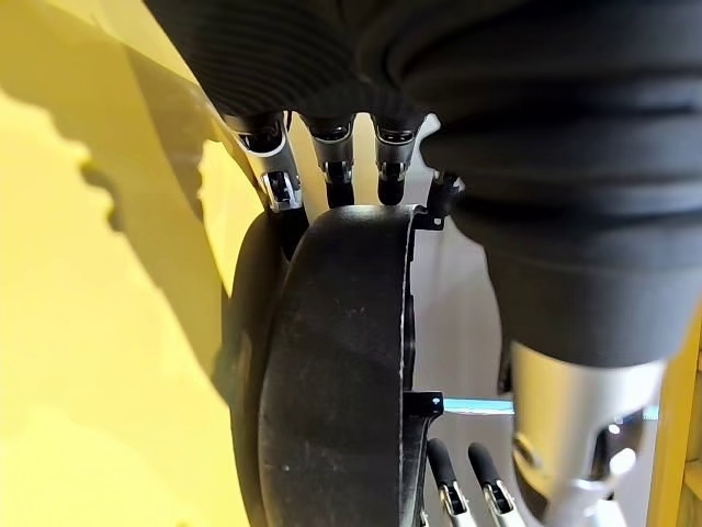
[request] How far away from the viewer does the point at (596, 508) sit? Use millimeters. Roughly is fine.
[reply] About 77 millimeters.
[request] How far away does the point at (314, 438) sit from the point where this was shot? Use millimeters. Roughly is fine.
[reply] About 111 millimeters.
[request] What's the depth of the point at (269, 281) in this frame? Use millimeters. Roughly is fine.
[reply] About 152 millimeters.
